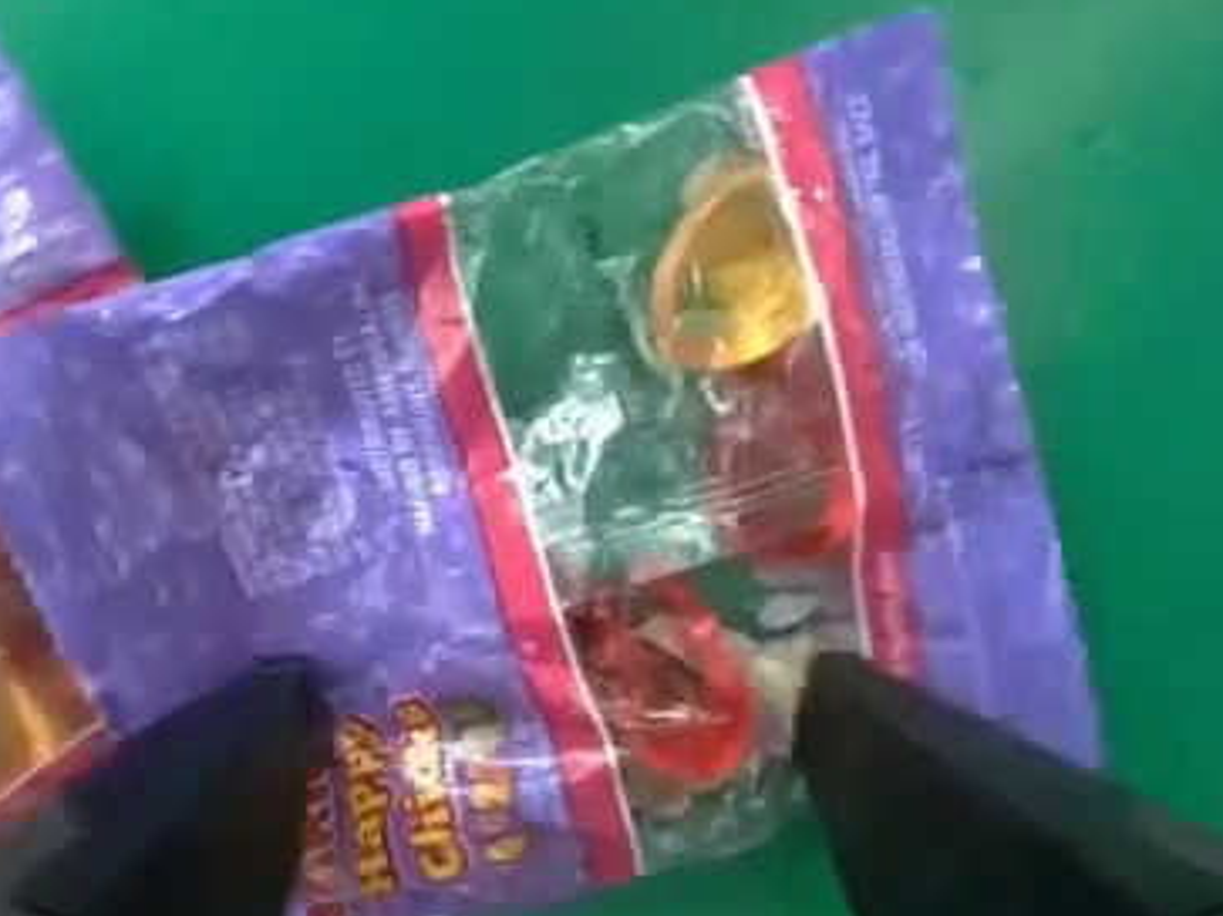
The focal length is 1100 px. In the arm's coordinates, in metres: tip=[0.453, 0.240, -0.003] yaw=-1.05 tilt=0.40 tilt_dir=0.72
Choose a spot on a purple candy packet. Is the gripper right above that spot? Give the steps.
Purple candy packet: pixel (560, 446)
Where the gripper would land: (575, 711)
Gap right in the picture: about -0.001 m
Gap up in the picture: about 0.025 m
Picture right, in the arm's axes = (cos(yaw), sin(yaw)) = (cos(-1.05), sin(-1.05)) = (0.498, -0.867)
Picture up, in the arm's axes = (-sin(yaw), cos(yaw)) = (0.867, 0.498)
Move = gap right * picture right + gap up * picture up = -0.001 * (0.498, -0.867) + 0.025 * (0.867, 0.498) = (0.021, 0.013) m
Goal = tip + move = (0.453, 0.240) + (0.021, 0.013) = (0.474, 0.253) m
Distance to move = sqrt(0.021^2 + 0.013^2) = 0.025 m
Lined up (within 0.02 m)? 0.025 >= 0.02, so no
